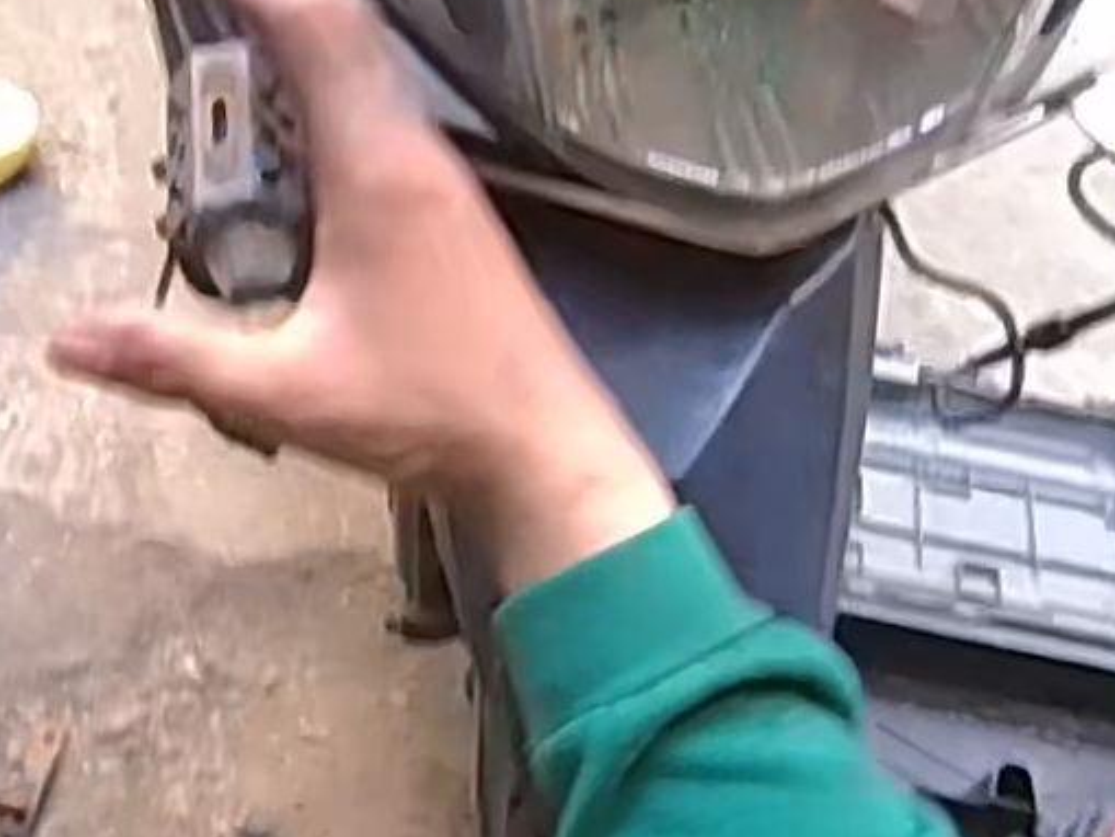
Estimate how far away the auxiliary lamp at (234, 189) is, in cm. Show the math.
Opposite edges: (214, 42), (245, 308)
Actual span ≈ 7.0 cm
Span in pixels = √((245 − 214)² + (308 − 42)²) = 268 px
Focal length ≈ 1460 px
Distance = focal length × actual span ÷ span in pixels = 1460 × 7.0 ÷ 268 = 38.1 cm
